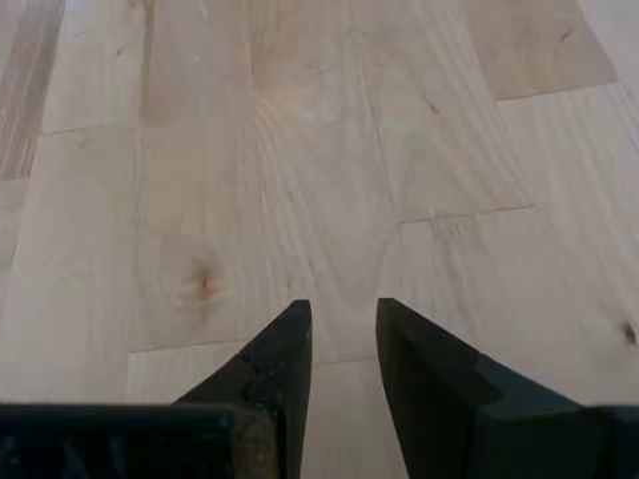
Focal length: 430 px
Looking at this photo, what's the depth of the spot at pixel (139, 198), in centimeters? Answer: around 15.9 centimeters
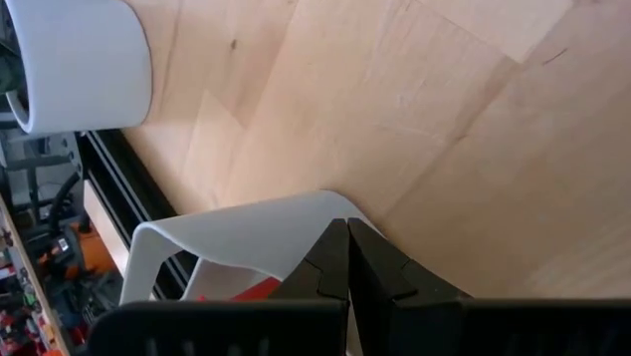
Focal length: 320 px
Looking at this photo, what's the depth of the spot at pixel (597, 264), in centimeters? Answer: around 9.1 centimeters
